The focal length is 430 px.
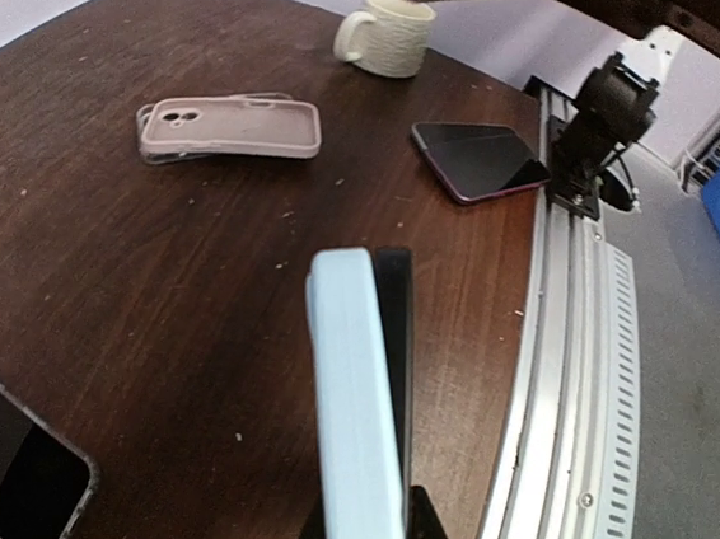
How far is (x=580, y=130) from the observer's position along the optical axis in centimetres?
43.0

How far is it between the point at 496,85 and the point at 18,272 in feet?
2.011

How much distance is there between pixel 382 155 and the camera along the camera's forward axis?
395 millimetres

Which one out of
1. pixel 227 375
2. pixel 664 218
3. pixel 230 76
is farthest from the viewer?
pixel 664 218

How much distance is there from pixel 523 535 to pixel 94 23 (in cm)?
72.8

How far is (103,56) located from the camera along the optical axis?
0.403 m

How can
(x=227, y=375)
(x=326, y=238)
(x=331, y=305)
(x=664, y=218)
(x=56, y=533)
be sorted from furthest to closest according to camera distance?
(x=664, y=218), (x=326, y=238), (x=227, y=375), (x=56, y=533), (x=331, y=305)

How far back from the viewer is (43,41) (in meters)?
0.405

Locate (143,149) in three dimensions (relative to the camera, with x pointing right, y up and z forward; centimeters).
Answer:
(-17.8, 10.0, 31.3)

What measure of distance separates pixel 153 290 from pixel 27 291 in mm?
96

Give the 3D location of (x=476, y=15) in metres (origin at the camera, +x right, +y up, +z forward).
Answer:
(0.180, 0.400, 0.577)

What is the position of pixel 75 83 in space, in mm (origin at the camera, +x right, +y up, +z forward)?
(-308, 204, 365)

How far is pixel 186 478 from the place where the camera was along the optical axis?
0.201 meters

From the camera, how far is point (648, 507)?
244 millimetres

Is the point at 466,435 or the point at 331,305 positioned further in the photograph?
the point at 466,435

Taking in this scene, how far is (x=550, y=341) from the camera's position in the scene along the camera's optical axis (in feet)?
1.031

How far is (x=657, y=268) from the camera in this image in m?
0.413

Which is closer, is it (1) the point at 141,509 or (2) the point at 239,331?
(1) the point at 141,509

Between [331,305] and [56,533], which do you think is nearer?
[331,305]

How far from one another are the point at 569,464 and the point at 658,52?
39.0 centimetres

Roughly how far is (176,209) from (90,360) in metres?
0.131

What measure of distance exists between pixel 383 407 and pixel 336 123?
15.16 inches

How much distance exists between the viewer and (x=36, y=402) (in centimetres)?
19.7
